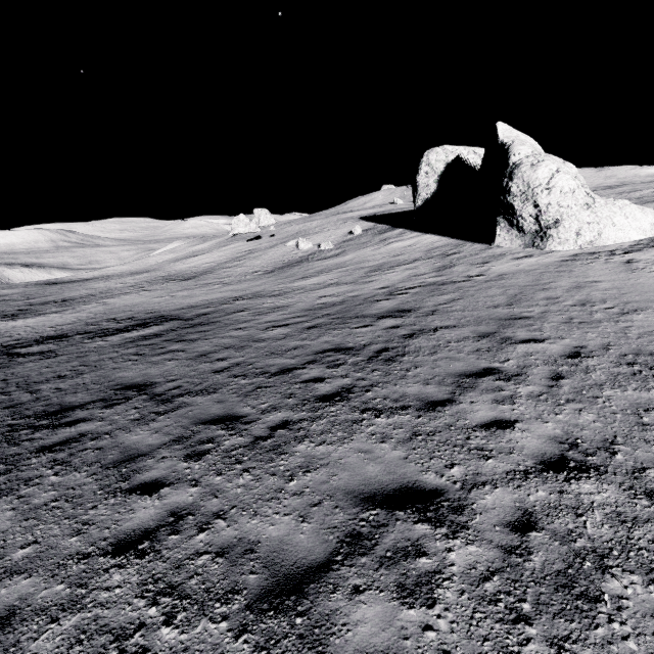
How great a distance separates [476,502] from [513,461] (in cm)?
105

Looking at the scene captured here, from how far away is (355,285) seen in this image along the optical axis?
19.1 m

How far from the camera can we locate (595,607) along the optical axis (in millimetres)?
2969

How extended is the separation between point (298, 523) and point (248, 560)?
2.30 ft

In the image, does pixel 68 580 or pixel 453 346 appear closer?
pixel 68 580

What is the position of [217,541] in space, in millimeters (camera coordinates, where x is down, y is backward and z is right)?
(2644, -4039, -1357)

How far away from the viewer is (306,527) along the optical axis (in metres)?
4.09

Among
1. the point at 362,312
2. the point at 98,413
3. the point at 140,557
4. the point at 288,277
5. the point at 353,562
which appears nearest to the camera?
the point at 353,562

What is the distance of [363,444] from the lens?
5.53m

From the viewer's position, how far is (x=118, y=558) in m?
3.96

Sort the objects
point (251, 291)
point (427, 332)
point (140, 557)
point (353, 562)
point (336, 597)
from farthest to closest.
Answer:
point (251, 291)
point (427, 332)
point (140, 557)
point (353, 562)
point (336, 597)

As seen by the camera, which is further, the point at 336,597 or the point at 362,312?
the point at 362,312

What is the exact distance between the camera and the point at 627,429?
204 inches

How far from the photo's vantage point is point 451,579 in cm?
331

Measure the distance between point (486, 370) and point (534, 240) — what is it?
1507 centimetres

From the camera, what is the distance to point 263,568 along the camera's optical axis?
11.9ft

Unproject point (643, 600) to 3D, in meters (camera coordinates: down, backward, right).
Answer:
(2.50, -2.99, 2.89)

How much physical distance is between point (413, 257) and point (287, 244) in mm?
25785

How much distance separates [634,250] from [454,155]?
57.1 ft

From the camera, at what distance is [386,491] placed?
4496mm

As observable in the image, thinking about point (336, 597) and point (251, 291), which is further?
point (251, 291)

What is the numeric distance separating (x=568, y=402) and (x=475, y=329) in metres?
4.13

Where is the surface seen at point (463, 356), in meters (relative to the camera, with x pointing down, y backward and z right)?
(0.74, -8.34, 3.48)
